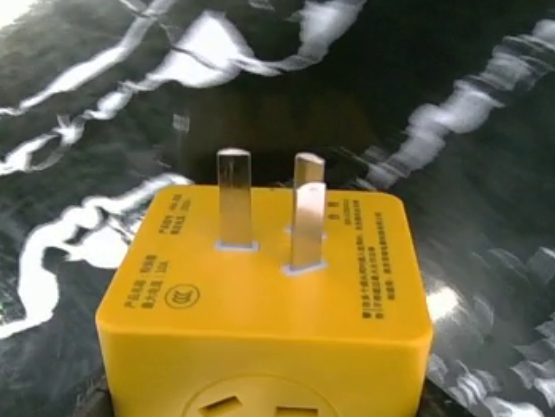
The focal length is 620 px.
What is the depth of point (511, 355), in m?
0.198
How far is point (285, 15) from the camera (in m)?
0.144
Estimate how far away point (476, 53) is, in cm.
14.8
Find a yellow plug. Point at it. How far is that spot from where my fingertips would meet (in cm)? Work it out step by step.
Where the fingertips would meet: at (267, 382), depth ≈ 14.9 cm
Yellow plug: at (264, 323), depth ≈ 10.6 cm
Ahead = object depth − fingertip depth = 10.6 − 14.9 = -4.3 cm
Right of the fingertips ≈ 0.0 cm
Down from the fingertips ≈ -1.6 cm
Straight-line distance = √(ahead² + right² + down²) = √((-4.3)² + 0.0² + (-1.6)²) = 4.6 cm
